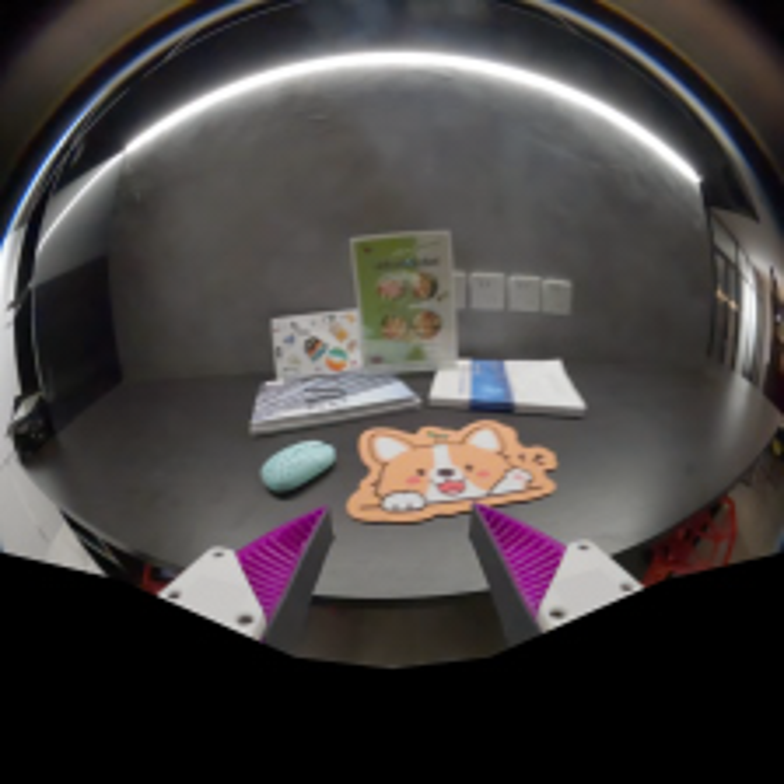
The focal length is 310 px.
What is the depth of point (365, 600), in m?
0.22
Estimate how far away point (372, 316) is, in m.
0.66
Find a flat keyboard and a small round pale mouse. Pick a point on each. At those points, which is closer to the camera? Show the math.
Flat keyboard: at (330, 404), depth ≈ 54.8 cm
Small round pale mouse: at (299, 463), depth ≈ 35.8 cm
Compare the depths: 35.8 < 54.8
Answer: small round pale mouse
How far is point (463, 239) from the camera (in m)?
0.66
